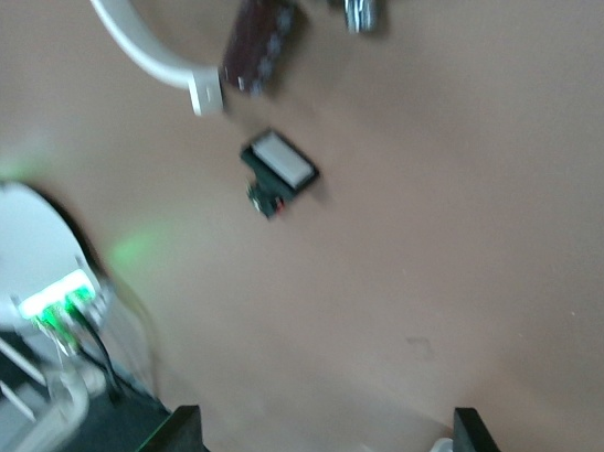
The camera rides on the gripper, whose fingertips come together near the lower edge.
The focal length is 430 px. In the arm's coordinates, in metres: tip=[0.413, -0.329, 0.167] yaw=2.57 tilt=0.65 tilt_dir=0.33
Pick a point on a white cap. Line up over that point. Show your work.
White cap: pixel (279, 170)
Where the gripper would land: (445, 232)
Error right in the image ≈ -0.113 m
Error up in the image ≈ 0.038 m
Image right, in the arm's axes = (cos(yaw), sin(yaw)) = (cos(2.57), sin(2.57)) = (-0.841, 0.541)
Image up, in the arm's axes = (-sin(yaw), cos(yaw)) = (-0.541, -0.841)
Move = error right × image right + error up × image up = -0.113 × (-0.841, 0.541) + 0.038 × (-0.541, -0.841) = (0.074, -0.093) m
Goal = tip + move = (0.413, -0.329) + (0.074, -0.093) = (0.487, -0.422) m
Distance to move = √(0.074² + (-0.093)²) = 0.119 m
Lined up before the move (within 0.02 m)? 0.119 ≥ 0.02, so no
